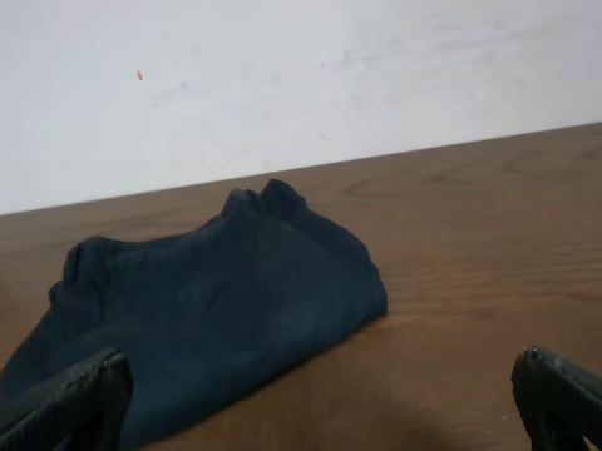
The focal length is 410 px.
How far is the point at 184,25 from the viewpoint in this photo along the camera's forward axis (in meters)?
0.530

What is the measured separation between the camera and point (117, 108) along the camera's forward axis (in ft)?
1.914

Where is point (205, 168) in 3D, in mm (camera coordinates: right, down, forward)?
(-144, -86, 626)

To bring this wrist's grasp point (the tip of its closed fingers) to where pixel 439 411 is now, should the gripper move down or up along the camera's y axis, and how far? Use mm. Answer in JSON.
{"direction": "down", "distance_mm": 84}

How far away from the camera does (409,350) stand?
0.297 m

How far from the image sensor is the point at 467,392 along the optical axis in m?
0.259

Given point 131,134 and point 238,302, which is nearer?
point 238,302

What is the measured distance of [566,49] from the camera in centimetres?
53.5

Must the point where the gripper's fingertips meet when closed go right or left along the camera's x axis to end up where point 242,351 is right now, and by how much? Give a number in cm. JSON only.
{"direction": "left", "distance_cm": 4.2}

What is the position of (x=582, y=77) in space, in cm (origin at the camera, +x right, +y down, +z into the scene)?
(40.1, -21.2, 55.2)

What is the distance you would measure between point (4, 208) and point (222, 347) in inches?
22.72

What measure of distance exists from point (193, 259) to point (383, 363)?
0.206 meters

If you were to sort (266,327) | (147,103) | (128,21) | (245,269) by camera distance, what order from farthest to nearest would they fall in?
(147,103), (128,21), (245,269), (266,327)

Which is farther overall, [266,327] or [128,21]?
[128,21]

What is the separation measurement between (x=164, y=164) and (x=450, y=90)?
43.2cm

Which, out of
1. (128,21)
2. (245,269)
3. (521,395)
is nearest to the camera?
(521,395)

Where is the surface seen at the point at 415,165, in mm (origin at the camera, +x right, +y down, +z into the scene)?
(160, -83, 560)

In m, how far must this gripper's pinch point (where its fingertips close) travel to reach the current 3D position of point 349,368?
0.212

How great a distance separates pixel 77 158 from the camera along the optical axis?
621 millimetres

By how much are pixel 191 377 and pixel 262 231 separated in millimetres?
149

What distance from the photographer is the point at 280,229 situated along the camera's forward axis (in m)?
0.363

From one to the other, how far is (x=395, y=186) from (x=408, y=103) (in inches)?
5.44

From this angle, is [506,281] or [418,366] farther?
[506,281]

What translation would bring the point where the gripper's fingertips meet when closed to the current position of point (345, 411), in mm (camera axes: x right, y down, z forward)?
(25, 88, 170)

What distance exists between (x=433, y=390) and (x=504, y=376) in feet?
0.161

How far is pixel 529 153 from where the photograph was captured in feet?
1.753

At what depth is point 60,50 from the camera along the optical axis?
547 mm
